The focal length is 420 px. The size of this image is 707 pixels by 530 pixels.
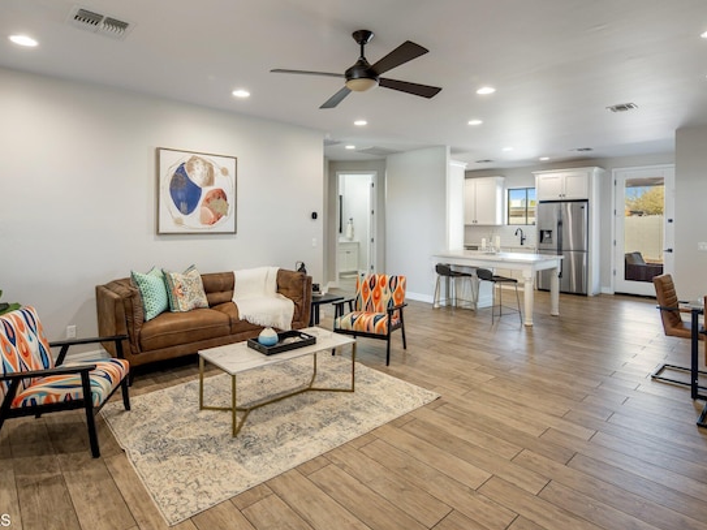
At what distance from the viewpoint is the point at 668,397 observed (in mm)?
3424

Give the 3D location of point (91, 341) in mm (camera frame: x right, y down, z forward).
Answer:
(-1877, 550, 2878)

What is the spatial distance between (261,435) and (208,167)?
3223 mm

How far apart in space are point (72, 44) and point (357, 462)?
3.62 metres

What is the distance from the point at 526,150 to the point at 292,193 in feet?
14.9

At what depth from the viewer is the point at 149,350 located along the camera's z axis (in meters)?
3.56

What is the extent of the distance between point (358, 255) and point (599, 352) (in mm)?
6539

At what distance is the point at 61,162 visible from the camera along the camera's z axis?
3.76 m

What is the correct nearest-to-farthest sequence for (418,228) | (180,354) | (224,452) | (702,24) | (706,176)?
1. (224,452)
2. (702,24)
3. (180,354)
4. (706,176)
5. (418,228)

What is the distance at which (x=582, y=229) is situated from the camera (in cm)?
840

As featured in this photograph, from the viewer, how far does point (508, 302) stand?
7753 millimetres

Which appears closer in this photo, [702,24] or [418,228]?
[702,24]

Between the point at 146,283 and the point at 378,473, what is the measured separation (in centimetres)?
283

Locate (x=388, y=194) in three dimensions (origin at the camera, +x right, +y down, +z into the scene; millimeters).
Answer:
(650, -1331, 7927)

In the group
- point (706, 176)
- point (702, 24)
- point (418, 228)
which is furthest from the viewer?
point (418, 228)

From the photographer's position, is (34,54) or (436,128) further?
(436,128)

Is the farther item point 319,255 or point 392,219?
point 392,219

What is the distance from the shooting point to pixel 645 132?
6.15 metres

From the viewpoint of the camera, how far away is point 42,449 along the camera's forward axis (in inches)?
95.3

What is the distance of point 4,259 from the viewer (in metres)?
3.49

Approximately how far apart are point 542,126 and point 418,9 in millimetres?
3862

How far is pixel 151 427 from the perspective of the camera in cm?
273

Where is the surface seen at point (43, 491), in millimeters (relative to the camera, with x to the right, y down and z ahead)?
(-1592, 1163, 2046)
